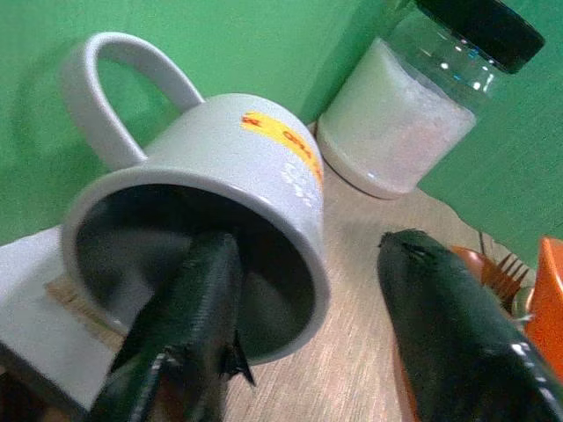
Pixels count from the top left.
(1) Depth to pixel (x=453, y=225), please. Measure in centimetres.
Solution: approx. 38.4 cm
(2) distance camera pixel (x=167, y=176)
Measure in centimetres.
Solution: approx. 9.1 cm
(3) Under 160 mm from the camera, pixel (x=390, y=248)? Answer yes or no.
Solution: yes
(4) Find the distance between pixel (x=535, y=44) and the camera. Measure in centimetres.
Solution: approx. 25.1 cm
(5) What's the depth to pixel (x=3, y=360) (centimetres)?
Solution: approx. 12.1 cm
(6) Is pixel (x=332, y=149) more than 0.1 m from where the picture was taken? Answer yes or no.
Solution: yes
